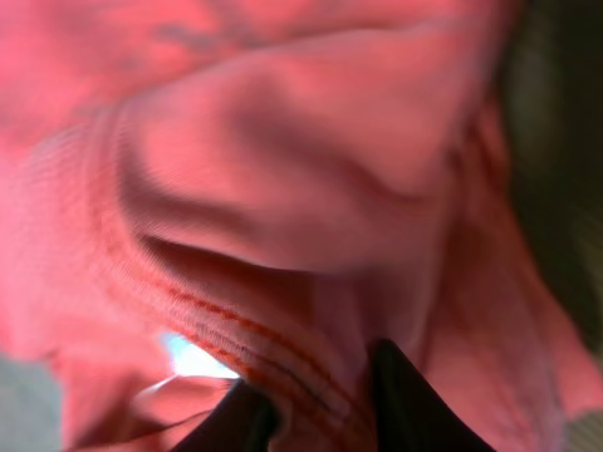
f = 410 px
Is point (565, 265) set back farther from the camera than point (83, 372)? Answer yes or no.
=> No.
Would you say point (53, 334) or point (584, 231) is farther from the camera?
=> point (53, 334)
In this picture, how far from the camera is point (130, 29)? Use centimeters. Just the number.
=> 15.0
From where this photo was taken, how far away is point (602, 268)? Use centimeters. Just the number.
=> 13.9
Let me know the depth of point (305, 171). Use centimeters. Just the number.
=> 13.2
